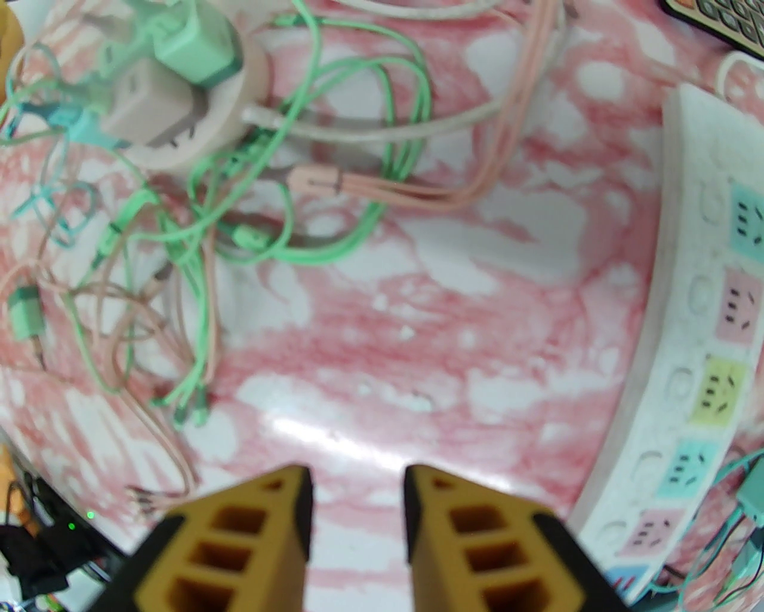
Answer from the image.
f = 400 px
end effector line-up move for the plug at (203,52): left: 70 mm; up: 113 mm
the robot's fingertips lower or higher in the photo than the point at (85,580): higher
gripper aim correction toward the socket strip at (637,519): right: 142 mm; down: 81 mm
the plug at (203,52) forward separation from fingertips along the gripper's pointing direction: 116 mm
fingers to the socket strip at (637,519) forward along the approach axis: 8 mm
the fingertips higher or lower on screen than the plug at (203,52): lower
